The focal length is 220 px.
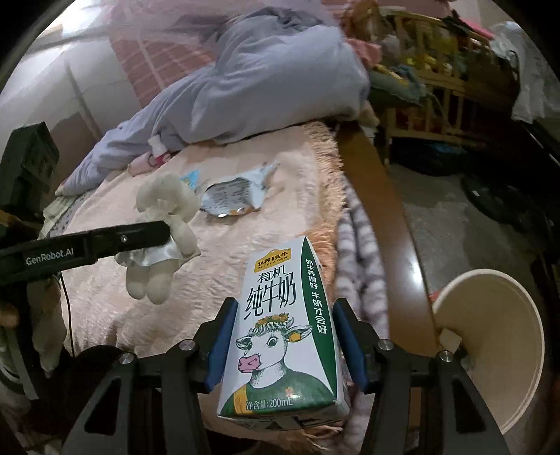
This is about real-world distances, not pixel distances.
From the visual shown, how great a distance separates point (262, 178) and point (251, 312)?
0.661 ft

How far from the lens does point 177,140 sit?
1.696ft

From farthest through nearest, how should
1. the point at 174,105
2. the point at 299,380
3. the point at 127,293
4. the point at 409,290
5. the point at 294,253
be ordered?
the point at 174,105, the point at 127,293, the point at 409,290, the point at 294,253, the point at 299,380

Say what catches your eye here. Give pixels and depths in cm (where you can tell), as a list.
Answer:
- milk carton (285, 333): 8.7 cm
- cream bin (490, 343)

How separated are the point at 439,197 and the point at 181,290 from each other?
1042mm

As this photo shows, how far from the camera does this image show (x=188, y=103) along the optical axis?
15.25 inches

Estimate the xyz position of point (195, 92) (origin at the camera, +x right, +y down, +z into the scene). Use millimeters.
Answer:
(-195, -354, 368)

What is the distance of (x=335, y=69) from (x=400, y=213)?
0.26 meters

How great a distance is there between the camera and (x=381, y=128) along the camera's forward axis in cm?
82.4

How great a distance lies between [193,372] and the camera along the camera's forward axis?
6.4cm

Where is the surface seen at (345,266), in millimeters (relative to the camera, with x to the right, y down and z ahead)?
(54, 15, 177)

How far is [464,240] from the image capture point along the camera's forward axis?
626 mm

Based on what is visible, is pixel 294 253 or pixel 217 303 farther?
pixel 217 303

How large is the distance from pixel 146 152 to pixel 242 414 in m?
0.73

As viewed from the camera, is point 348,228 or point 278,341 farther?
point 348,228

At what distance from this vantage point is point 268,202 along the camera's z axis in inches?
11.02

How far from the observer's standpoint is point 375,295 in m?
0.16

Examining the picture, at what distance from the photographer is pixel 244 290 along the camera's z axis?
0.12 metres
